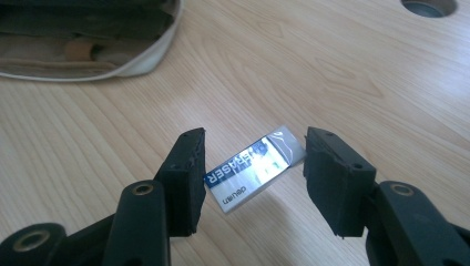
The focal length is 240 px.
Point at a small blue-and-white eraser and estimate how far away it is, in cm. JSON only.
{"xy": [249, 171], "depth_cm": 8.7}
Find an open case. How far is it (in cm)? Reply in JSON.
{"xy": [83, 45], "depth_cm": 21.1}
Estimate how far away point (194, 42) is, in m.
0.23
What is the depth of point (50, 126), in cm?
18.9
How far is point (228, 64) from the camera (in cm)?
20.9
